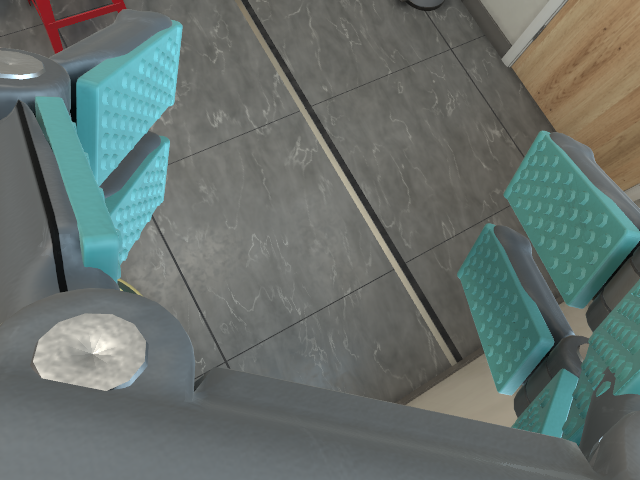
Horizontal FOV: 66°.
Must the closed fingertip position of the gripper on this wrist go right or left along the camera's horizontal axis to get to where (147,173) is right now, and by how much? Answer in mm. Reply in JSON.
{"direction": "left", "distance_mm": 47}

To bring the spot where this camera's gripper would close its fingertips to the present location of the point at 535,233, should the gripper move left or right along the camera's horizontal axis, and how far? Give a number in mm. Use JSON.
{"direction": "right", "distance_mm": 47}

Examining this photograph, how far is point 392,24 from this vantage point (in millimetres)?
2380

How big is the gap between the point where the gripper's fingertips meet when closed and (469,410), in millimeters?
1314

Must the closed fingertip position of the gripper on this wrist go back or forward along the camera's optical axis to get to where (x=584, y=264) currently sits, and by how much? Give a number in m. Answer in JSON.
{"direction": "back", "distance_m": 0.029}

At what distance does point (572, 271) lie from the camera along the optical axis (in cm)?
10.2

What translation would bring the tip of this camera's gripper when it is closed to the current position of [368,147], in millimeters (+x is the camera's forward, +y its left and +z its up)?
(2033, -207, 390)

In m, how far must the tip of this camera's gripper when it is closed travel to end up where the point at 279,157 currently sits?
1.982

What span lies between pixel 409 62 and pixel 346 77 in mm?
329

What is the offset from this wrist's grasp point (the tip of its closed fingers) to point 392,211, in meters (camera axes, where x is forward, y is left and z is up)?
(1.962, -0.302, 0.106)

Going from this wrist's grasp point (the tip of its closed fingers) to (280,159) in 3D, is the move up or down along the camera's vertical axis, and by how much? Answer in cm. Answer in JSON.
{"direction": "up", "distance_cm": 32.3}

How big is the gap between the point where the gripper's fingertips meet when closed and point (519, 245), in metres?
0.053

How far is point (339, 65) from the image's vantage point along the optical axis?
7.414 ft

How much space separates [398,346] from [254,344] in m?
0.558

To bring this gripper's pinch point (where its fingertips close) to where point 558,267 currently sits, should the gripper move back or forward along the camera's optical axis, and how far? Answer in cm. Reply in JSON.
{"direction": "back", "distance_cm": 2.1}

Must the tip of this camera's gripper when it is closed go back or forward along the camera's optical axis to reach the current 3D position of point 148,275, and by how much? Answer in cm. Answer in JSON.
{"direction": "forward", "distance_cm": 171.4}

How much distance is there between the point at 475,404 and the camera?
131.7cm

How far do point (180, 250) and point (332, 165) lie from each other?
0.721 metres

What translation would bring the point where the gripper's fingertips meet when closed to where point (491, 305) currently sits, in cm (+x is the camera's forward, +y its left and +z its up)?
(0.3, -4.0, -3.3)

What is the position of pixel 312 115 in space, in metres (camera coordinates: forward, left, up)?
(2.159, 0.033, 0.545)
